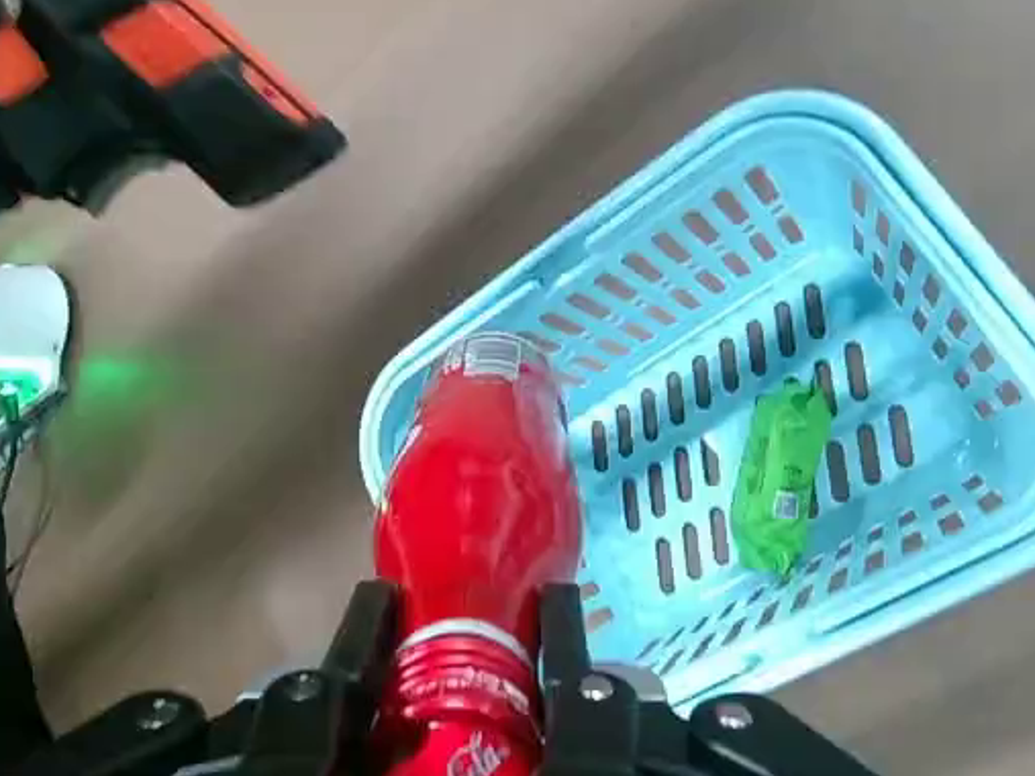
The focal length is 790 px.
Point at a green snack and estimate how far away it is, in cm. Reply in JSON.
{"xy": [791, 419], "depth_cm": 46.7}
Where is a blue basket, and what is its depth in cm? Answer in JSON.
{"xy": [786, 246], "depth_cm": 50.1}
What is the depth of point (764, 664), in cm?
34.1
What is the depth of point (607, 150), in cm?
60.1
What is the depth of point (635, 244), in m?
0.419
